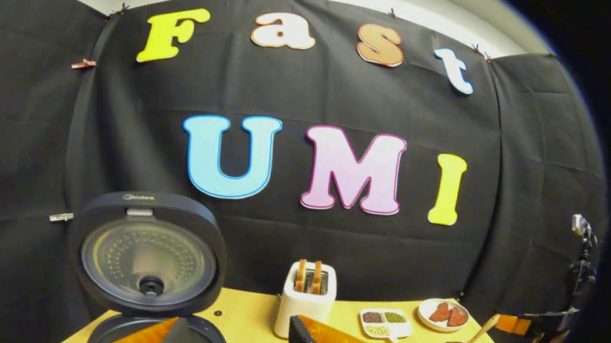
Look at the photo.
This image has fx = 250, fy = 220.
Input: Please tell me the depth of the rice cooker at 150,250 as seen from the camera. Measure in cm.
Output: The camera is 26.5 cm from the rice cooker at 150,250.
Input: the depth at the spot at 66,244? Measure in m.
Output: 0.557 m.
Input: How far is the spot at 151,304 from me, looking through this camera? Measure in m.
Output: The camera is 0.279 m from the spot at 151,304.
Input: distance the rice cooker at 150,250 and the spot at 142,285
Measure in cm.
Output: Roughly 8.1 cm.
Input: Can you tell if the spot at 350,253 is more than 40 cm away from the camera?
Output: Yes
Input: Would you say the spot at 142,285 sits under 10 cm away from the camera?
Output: No
